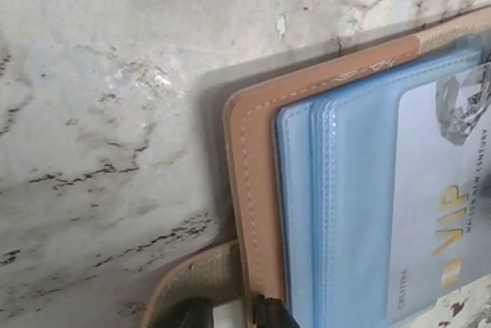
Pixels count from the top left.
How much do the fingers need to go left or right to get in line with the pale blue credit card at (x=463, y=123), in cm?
Estimate: 6.6 centimeters right.
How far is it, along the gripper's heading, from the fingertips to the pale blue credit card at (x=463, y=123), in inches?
I'd say 1.6 inches.
